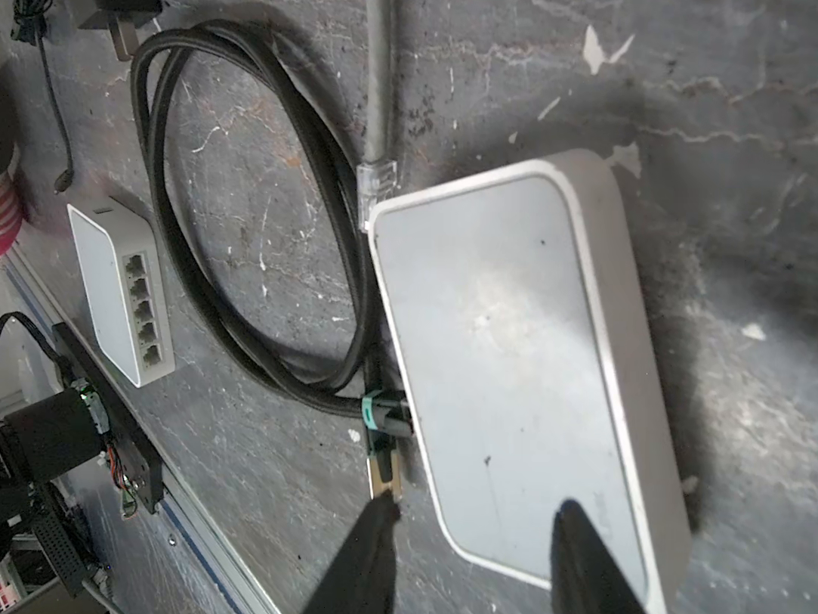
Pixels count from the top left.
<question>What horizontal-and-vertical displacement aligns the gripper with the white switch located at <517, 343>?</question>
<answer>right by 1.1 centimetres; up by 0.9 centimetres</answer>
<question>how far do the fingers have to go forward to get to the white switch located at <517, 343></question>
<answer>3.8 centimetres</answer>
